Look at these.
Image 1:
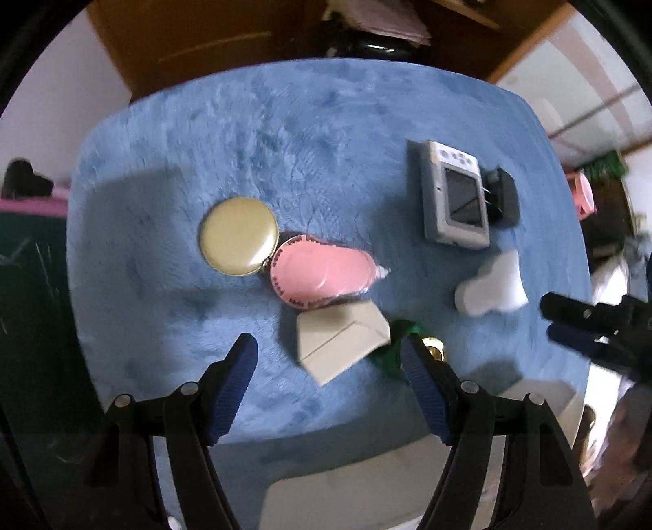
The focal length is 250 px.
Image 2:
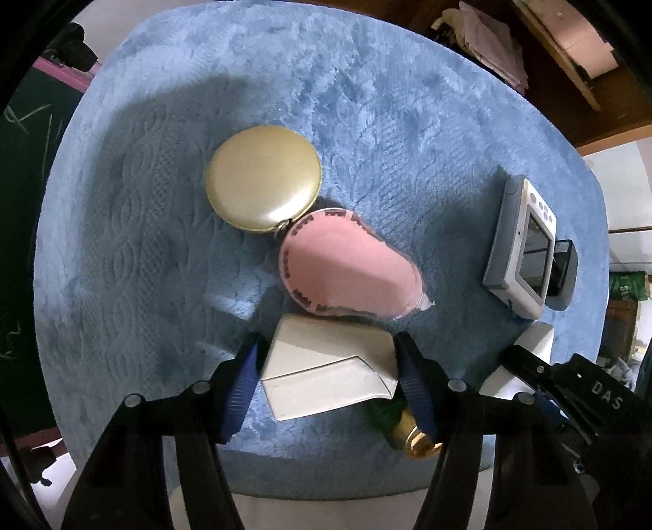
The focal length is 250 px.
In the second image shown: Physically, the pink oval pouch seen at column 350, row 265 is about 6.3 centimeters in length.
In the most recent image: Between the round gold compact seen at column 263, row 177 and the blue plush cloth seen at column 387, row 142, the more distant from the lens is the blue plush cloth.
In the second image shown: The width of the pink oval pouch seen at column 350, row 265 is 4.2 centimeters.
